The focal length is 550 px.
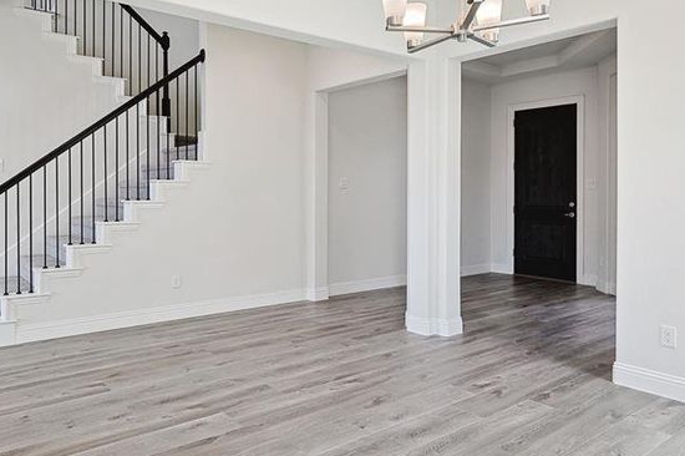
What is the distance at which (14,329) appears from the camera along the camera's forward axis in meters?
4.29

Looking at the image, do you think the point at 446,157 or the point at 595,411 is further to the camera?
the point at 446,157

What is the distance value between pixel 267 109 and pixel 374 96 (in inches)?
63.2

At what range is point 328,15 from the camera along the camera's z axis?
399 centimetres

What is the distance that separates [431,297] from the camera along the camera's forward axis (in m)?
4.96

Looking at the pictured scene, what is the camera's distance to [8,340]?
425 centimetres

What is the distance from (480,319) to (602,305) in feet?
5.19

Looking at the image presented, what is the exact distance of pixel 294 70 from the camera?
603 cm

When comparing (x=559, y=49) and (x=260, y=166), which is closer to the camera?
(x=260, y=166)

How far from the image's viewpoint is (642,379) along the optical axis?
3.69 m

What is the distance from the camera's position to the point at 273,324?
16.9 ft

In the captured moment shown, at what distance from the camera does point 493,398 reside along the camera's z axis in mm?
3479

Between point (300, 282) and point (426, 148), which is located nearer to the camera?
point (426, 148)

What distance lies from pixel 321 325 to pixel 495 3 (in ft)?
10.6

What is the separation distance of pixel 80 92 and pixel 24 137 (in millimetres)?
776

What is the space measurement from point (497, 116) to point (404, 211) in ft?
8.01

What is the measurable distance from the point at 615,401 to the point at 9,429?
344 cm

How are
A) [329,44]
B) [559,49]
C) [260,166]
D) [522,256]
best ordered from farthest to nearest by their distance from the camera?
[522,256], [559,49], [260,166], [329,44]

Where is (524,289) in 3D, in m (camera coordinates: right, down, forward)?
(2.24, 0.75, 7.10)

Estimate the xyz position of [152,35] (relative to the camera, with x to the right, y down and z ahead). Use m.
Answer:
(-2.32, -2.35, 6.32)

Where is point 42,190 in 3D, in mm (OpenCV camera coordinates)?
(-3068, -389, 5307)

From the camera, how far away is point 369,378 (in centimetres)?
378

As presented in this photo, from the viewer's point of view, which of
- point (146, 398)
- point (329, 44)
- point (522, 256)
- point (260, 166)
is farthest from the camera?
point (522, 256)
